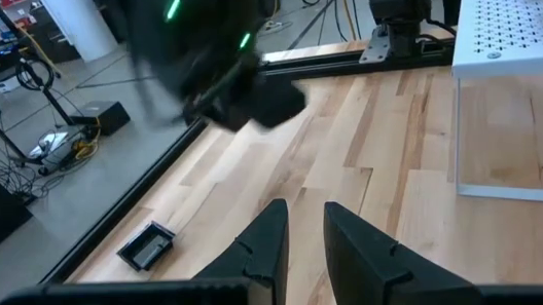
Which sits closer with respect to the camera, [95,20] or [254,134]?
[254,134]

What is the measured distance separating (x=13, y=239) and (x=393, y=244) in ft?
9.42

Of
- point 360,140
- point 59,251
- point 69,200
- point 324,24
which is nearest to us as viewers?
point 360,140

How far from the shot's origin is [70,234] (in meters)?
2.10

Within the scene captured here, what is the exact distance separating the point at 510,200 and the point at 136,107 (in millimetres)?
3642

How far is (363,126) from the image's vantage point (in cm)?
51.5

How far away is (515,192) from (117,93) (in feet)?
13.63

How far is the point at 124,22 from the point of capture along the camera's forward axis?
259 millimetres

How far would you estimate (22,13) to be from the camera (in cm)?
474.5

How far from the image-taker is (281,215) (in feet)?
0.31

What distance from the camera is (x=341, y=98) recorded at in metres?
0.61

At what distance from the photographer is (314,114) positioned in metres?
0.59

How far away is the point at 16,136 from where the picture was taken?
11.810 ft

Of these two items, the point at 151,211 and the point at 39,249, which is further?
the point at 39,249

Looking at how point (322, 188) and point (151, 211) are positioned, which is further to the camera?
point (151, 211)

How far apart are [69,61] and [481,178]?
6425 mm

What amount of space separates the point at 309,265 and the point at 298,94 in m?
0.18

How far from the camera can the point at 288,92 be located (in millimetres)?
346

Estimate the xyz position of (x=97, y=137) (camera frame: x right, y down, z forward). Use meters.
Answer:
(-1.633, -0.144, 3.137)

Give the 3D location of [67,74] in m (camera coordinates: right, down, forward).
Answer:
(-3.087, -1.181, 5.065)

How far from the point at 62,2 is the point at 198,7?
5755mm

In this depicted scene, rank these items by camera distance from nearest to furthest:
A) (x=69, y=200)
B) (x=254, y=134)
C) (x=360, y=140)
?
(x=360, y=140)
(x=254, y=134)
(x=69, y=200)

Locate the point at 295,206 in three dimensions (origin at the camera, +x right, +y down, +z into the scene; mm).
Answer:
(31, 70, 425)
